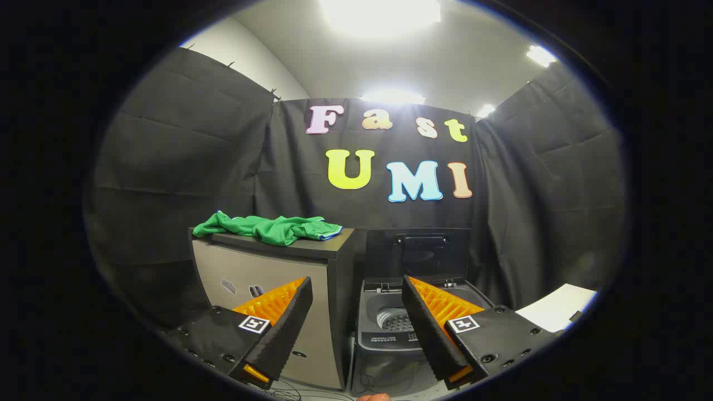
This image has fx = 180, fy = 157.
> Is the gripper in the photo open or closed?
The gripper is open, with its two fingers held apart.
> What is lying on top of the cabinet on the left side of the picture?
A crumpled piece of green fabric is lying there.
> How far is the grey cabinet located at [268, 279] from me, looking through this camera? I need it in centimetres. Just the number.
28.6
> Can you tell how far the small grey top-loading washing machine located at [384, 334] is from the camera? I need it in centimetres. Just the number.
31.5
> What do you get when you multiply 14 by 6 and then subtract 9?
75
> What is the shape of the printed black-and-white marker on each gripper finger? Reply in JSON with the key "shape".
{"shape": "square"}
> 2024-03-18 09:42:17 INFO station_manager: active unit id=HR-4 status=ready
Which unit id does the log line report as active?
HR-4
